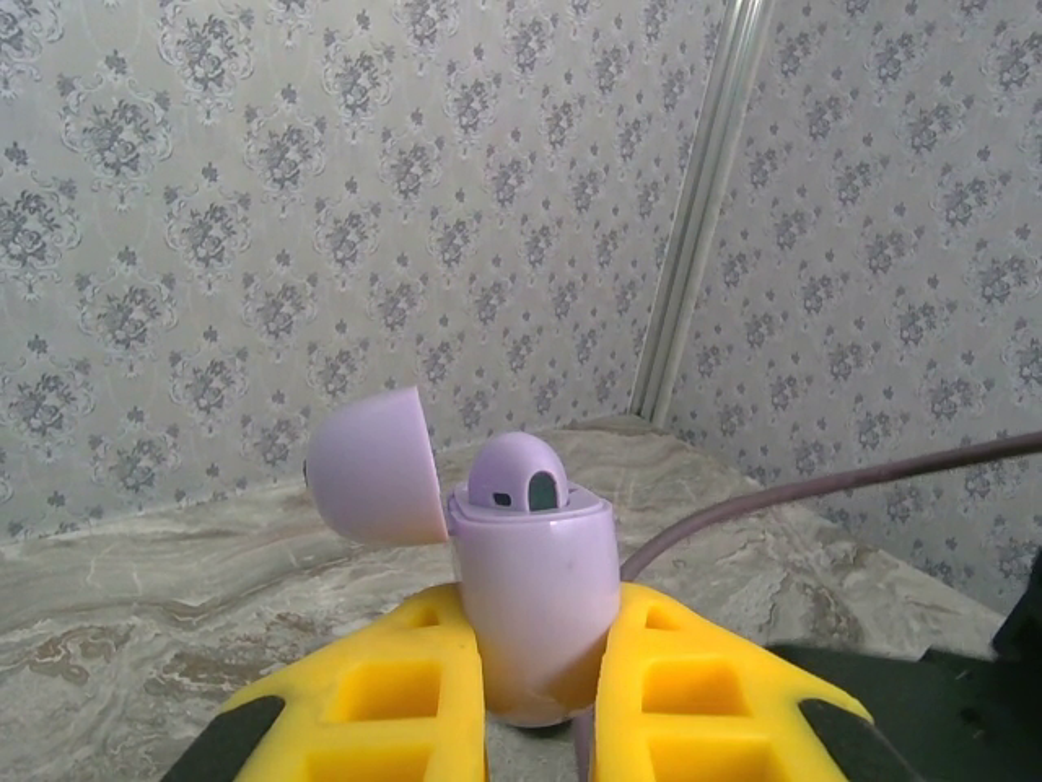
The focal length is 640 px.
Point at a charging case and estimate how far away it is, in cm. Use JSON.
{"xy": [538, 603], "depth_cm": 7.3}
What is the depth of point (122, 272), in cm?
47.2
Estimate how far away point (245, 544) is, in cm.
51.3
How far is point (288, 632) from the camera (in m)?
0.437
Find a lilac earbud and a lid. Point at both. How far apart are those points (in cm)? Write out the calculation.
Lilac earbud: pixel (523, 478), depth ≈ 7.7 cm
Lid: pixel (375, 474), depth ≈ 7.5 cm
Offset across the image ≈ 1.7 cm
Depth offset = 7.7 - 7.5 = 0.2 cm
Distance = sqrt(offset across the image^2 + depth offset^2) = sqrt(1.7^2 + 0.2^2) = 1.7 cm
